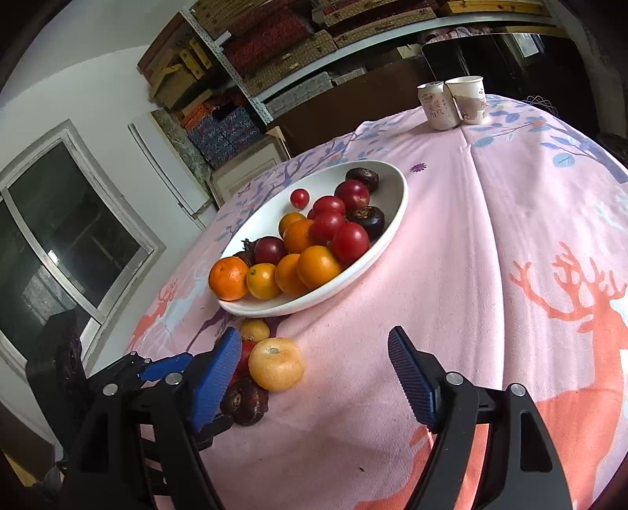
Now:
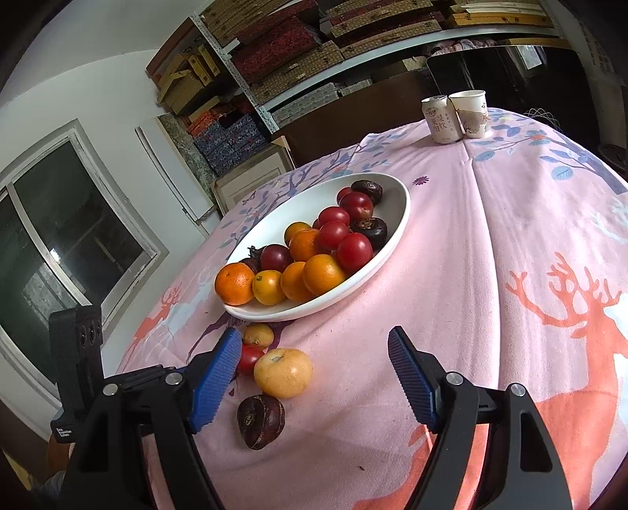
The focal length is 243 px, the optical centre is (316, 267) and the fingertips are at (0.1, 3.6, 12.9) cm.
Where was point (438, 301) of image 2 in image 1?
[439, 293]
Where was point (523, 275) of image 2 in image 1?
[527, 265]
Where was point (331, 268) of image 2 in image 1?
[326, 260]
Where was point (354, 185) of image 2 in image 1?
[349, 173]
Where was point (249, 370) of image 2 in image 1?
[245, 366]
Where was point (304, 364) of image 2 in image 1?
[300, 358]
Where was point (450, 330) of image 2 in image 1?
[453, 323]
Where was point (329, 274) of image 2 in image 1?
[324, 266]
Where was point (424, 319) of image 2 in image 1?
[425, 312]
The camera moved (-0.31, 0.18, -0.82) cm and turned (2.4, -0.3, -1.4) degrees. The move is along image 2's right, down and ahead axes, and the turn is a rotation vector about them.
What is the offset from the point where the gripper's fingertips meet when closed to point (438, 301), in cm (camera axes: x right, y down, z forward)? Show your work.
Same point in image 1: (439, 293)
Lens distortion: too large to triangulate
Depth by eye ~ 16.5 cm
Right of the camera ~ 9.2 cm
Down from the camera ~ 2.5 cm
Offset = (right, down, depth) - fingertips = (9.2, 2.5, 16.5) - (0.1, 3.6, 12.9) = (9.1, -1.1, 3.6) cm
Would the fingertips close on that exact spot? no
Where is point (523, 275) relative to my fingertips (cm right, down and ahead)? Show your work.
Same point in image 1: (527, 265)
Lens distortion: too large to triangulate
Depth by eye ~ 13.1 cm
Right of the camera ~ 15.5 cm
Down from the camera ~ 0.6 cm
Offset = (right, down, depth) - fingertips = (15.5, 0.6, 13.1) - (0.1, 3.6, 12.9) = (15.4, -3.0, 0.2) cm
Would the fingertips close on that exact spot? no
